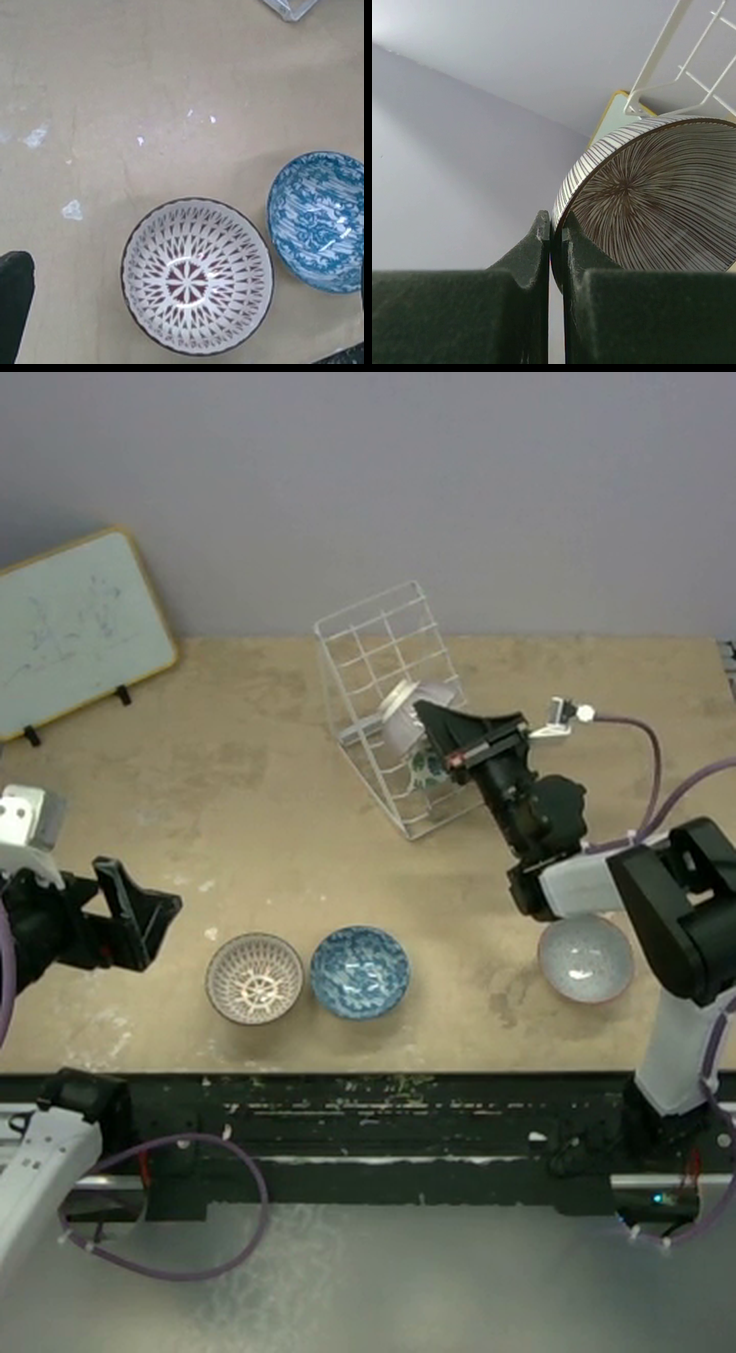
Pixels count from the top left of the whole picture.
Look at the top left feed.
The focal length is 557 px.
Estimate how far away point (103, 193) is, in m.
0.463
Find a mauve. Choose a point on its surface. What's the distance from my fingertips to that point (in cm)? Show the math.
Where the fingertips would meet: pixel (196, 262), depth ≈ 14.8 cm
Mauve: pixel (196, 276), depth ≈ 44.7 cm
Forward = object depth - fingertip depth = 44.7 - 14.8 = 29.9 cm
Right of the fingertips ≈ -1.7 cm
Down from the fingertips ≈ 6.1 cm
Straight-line distance = √(forward² + right² + down²) = √(29.9² + (-1.7)² + 6.1²) = 30.6 cm
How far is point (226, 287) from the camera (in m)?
0.444
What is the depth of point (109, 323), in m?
0.431
